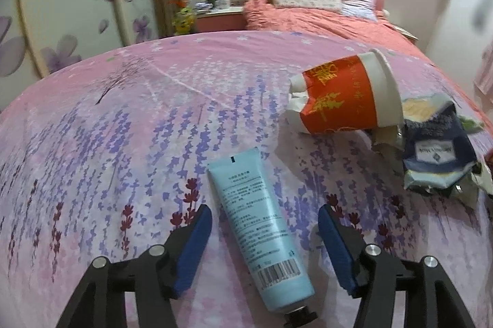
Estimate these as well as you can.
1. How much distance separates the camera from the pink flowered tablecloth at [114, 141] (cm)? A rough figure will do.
16 centimetres
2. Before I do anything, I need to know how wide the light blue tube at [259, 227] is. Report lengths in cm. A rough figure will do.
3 centimetres
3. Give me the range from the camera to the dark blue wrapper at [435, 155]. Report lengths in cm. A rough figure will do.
10 centimetres
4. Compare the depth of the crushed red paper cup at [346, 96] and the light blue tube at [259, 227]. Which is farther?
the crushed red paper cup
